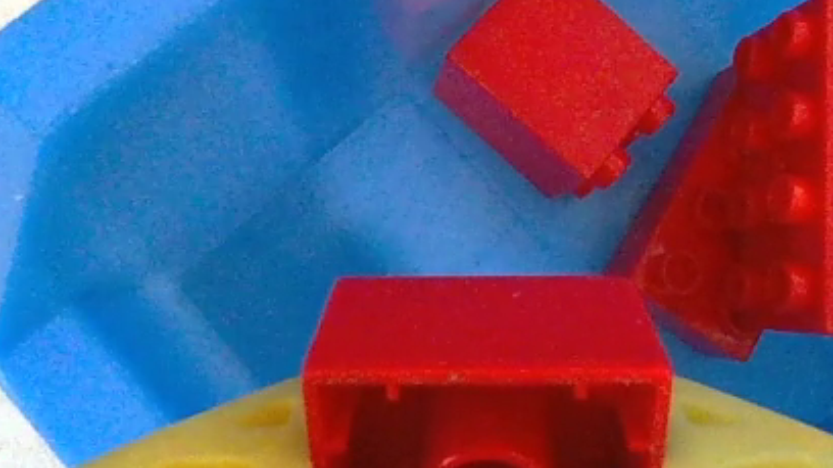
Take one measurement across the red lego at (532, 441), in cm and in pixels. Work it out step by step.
Physical size: about 2.9 cm
Edge pixels: (309, 441), (664, 441)
Apparent size = 664 - 309 = 355 px
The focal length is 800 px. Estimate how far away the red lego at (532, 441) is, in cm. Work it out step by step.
Depth = focal length * physical size / apparent size = 800 * 2.9 / 355 = 6.5 cm
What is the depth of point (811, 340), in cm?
19.3
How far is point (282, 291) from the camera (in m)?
0.178
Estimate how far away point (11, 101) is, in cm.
7.4
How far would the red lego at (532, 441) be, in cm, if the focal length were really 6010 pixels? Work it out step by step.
Depth = focal length * physical size / apparent size = 6010 * 2.9 / 355 = 49.1 cm
